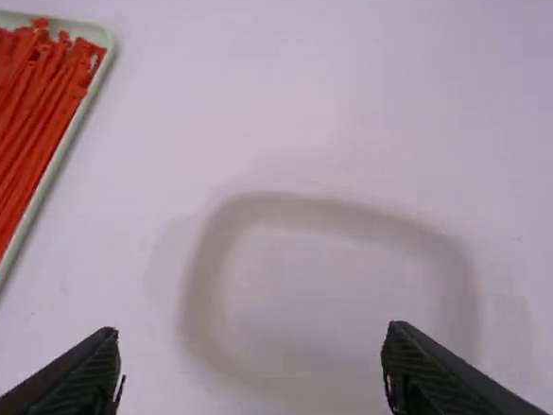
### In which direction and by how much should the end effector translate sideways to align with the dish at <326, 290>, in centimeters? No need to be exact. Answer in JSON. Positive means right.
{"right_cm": 5}

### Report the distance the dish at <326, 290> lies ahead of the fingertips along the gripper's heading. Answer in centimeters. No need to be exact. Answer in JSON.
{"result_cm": 15}

